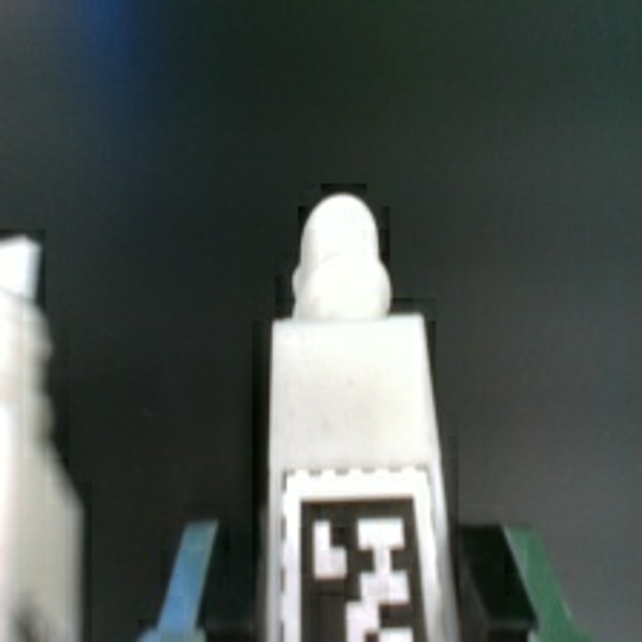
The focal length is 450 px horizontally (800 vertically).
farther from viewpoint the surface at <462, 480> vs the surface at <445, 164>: The surface at <445, 164>.
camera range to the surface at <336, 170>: 16 cm.
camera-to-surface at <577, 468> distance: 13 cm.
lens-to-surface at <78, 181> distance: 16 cm.
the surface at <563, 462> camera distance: 13 cm.
